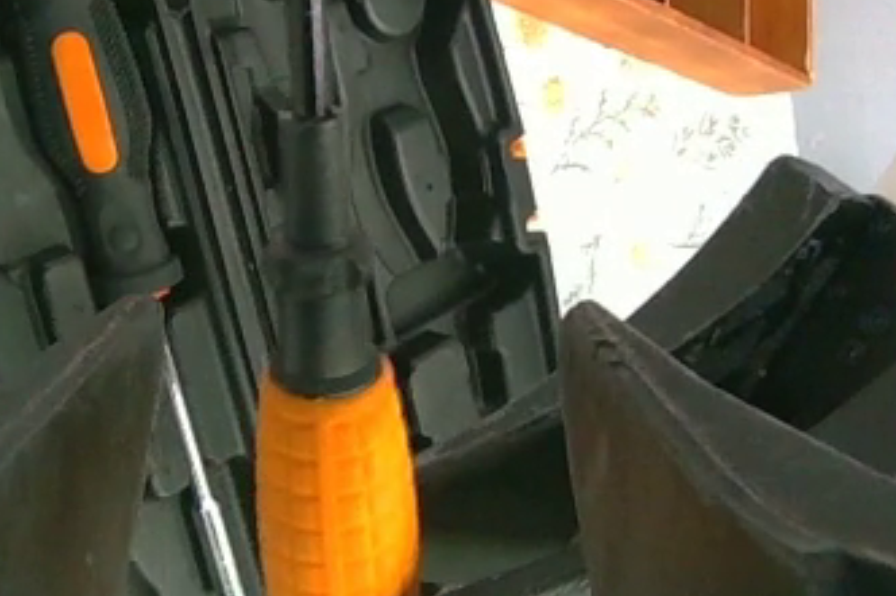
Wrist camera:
Which half of the picture would contain the orange-and-black screwdriver located at column 79, row 63, right or left, after a flip that keeps the top and bottom edges where they are? Right
Suppose the orange-and-black screwdriver located at column 79, row 63 is slid to the left in the camera's view while the gripper stays still. Relative to the gripper, is the orange-and-black screwdriver located at column 79, row 63 moving away from it or toward it? Away from it
